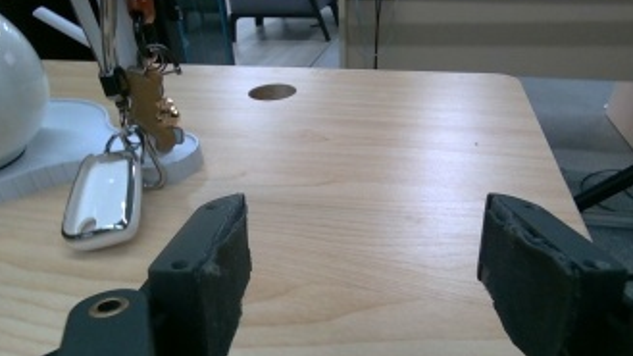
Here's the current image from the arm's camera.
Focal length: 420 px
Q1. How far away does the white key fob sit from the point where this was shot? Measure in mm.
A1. 229 mm.

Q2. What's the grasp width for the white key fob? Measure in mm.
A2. 40 mm.

